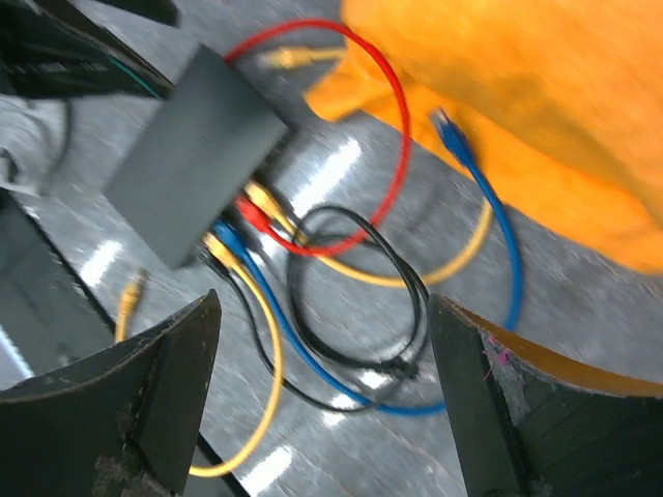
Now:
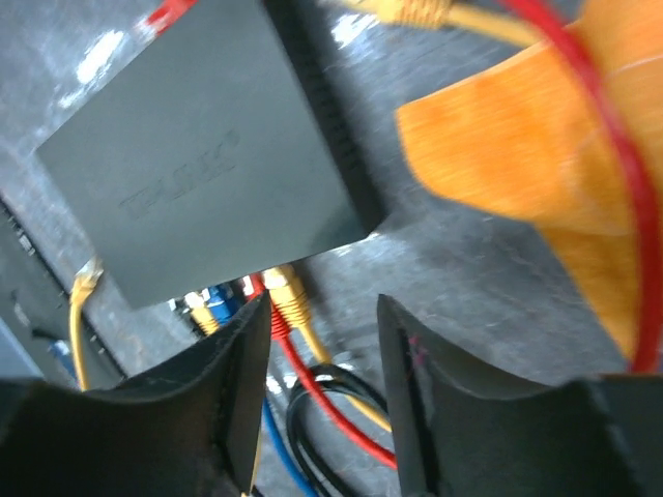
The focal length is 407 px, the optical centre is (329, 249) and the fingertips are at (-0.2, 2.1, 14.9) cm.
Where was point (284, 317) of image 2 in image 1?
[266, 213]
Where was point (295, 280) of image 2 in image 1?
[267, 191]
